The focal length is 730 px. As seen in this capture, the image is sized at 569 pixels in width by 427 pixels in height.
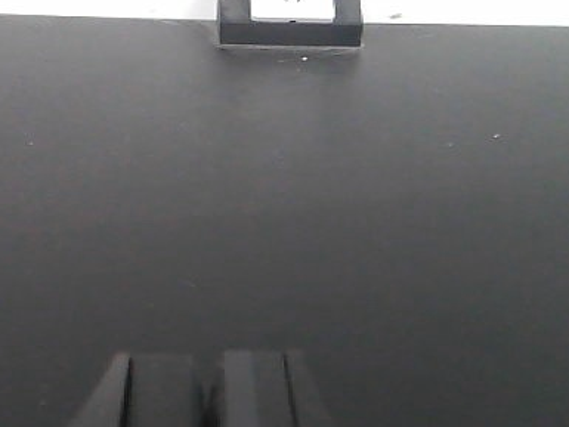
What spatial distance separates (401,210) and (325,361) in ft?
0.52

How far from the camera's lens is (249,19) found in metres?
0.74

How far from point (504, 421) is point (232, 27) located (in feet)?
1.71

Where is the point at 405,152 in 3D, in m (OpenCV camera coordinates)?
(0.089, -0.045, 0.556)

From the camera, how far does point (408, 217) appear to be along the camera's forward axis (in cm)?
47.4

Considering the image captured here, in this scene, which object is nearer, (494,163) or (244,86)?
(494,163)

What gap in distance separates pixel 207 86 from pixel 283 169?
166 mm

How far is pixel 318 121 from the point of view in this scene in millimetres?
595

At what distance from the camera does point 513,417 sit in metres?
0.33

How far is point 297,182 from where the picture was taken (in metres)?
0.50

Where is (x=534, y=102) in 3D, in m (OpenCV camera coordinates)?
(0.214, -0.096, 0.664)

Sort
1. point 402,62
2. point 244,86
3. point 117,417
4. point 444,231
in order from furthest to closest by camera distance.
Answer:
1. point 402,62
2. point 244,86
3. point 444,231
4. point 117,417

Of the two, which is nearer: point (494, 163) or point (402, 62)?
point (494, 163)

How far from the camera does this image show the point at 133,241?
0.42 meters

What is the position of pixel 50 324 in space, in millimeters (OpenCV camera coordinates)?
(-116, 55, 354)

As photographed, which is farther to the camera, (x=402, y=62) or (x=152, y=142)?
(x=402, y=62)

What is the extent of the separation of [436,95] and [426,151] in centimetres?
12.3

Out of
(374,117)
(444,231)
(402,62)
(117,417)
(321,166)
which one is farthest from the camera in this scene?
(402,62)

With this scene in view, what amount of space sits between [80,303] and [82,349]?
0.04 m

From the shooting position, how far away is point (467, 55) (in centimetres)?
76.1

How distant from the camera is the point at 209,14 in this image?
2.681 ft

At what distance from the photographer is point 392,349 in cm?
36.2

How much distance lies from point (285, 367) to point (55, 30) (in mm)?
716
